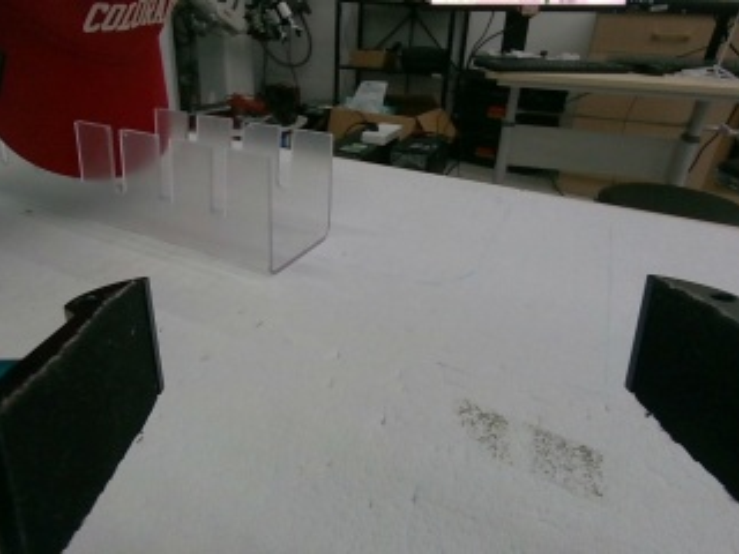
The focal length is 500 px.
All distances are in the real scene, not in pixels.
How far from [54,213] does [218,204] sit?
0.15 m

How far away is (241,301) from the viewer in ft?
0.81

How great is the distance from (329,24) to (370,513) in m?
3.51

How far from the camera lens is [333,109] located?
2.77 meters

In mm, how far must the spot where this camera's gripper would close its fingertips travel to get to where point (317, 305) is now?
140

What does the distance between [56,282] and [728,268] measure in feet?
1.27

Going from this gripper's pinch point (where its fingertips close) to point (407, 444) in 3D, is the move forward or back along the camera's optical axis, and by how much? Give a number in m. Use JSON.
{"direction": "forward", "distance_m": 0.061}

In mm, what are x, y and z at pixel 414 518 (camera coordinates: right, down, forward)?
(13, 71, 148)

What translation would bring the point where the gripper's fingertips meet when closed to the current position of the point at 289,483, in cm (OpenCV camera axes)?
(-2.7, 5.8, 4.3)

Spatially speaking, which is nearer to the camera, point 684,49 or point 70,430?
point 70,430

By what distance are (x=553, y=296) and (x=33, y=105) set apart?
31.5cm

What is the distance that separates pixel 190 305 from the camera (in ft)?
0.79

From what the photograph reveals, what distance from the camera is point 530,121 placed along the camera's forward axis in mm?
2464

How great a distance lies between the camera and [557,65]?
1426mm

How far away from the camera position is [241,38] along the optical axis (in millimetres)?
2977

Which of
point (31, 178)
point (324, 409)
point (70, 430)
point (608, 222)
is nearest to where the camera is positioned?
point (70, 430)

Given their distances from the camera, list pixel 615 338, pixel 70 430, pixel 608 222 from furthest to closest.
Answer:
pixel 608 222 > pixel 615 338 > pixel 70 430

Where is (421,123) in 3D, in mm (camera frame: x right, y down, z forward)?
(264, -792, 2606)

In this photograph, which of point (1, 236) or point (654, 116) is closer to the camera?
point (1, 236)

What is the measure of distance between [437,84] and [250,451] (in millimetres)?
3199

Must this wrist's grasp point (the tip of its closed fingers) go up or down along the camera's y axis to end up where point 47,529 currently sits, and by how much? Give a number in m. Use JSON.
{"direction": "down", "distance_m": 0.025}

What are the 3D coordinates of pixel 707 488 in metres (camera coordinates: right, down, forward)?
(0.108, 0.068, 0.166)

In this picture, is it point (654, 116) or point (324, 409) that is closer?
point (324, 409)

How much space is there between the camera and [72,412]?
0.211 ft

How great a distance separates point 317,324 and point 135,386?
0.500 ft

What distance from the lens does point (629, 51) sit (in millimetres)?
2190

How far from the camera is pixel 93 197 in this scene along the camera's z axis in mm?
311
